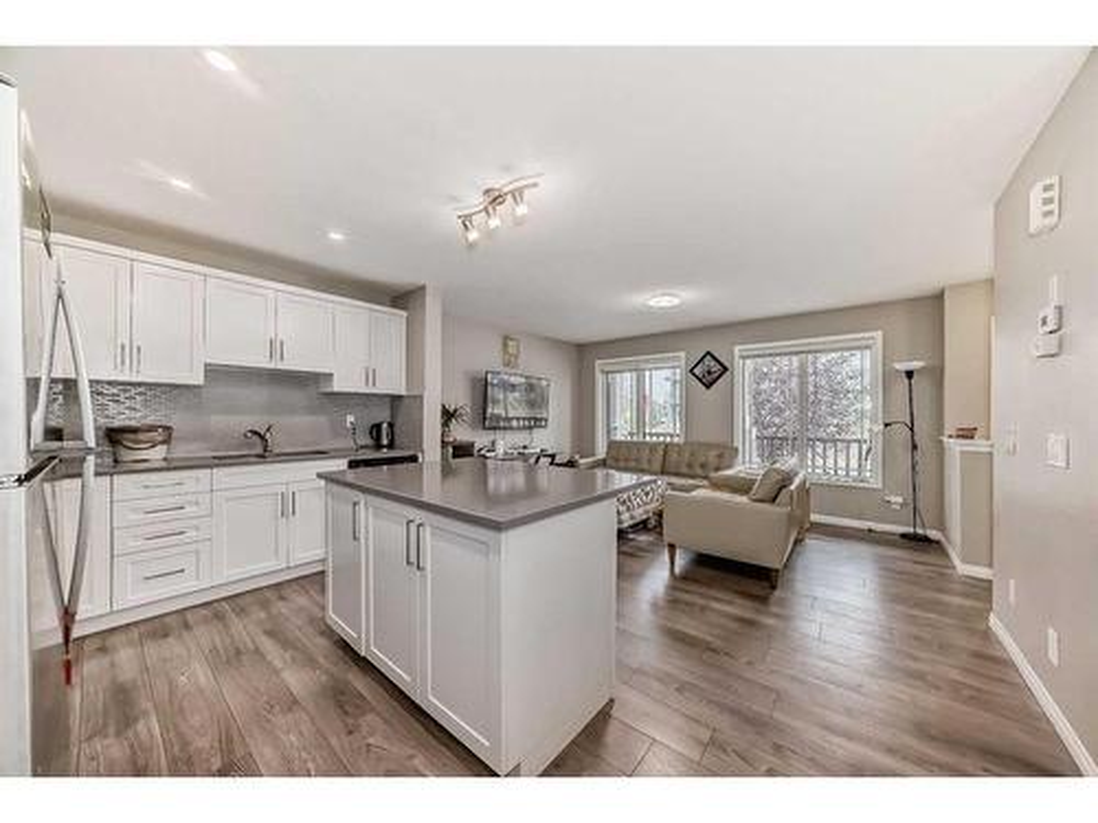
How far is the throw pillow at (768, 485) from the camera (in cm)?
306.2
